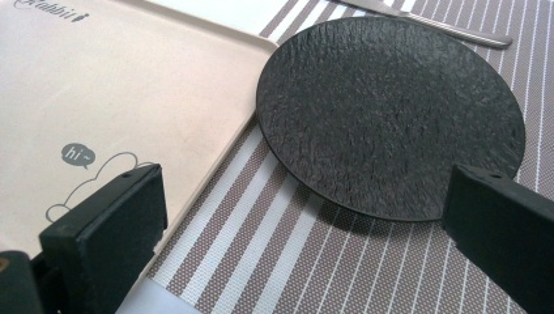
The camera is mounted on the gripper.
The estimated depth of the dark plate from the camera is ten inches.
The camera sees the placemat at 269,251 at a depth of eight inches.
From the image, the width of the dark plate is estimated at eight inches.
